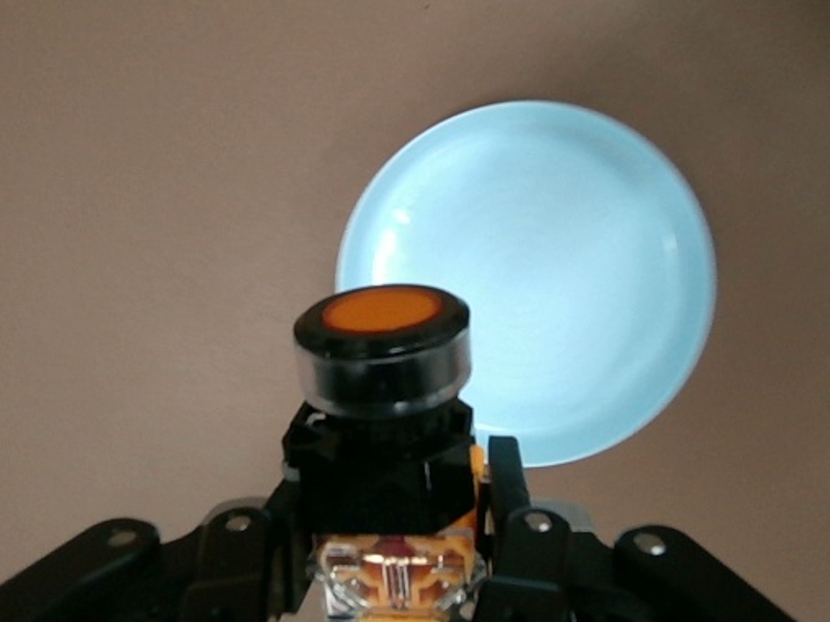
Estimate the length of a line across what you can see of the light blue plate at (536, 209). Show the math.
Physical size ≈ 18.3 cm
Edges: (421, 136), (668, 401)
Size in pixels = √((668 − 421)² + (401 − 136)²) = 362 px
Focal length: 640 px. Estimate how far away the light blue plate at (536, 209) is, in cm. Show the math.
Depth = focal length × physical size ÷ size in pixels = 640 × 18.3 ÷ 362 = 32.4 cm
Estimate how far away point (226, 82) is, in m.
0.32
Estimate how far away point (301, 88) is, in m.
0.32
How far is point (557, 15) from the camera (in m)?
0.31
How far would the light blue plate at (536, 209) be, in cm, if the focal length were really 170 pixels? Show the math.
Depth = focal length × physical size ÷ size in pixels = 170 × 18.3 ÷ 362 = 8.6 cm
